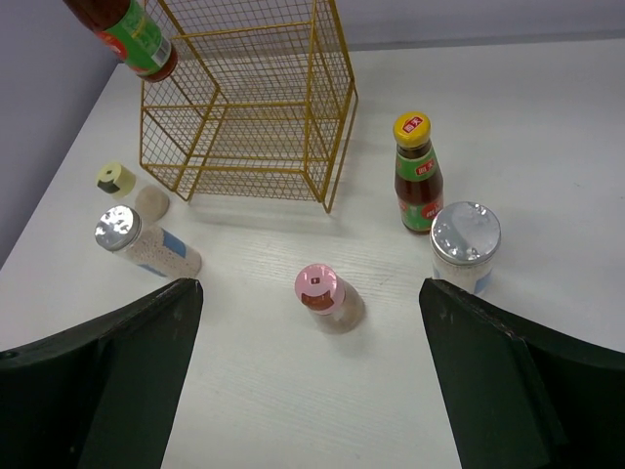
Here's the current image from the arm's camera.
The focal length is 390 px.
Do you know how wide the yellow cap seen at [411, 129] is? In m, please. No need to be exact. Roughly 0.03 m.
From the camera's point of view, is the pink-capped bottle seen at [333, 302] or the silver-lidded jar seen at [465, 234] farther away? The pink-capped bottle.
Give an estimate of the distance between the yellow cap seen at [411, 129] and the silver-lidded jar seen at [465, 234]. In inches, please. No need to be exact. Roughly 4 in.
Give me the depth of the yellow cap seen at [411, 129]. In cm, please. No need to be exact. Roughly 34 cm.
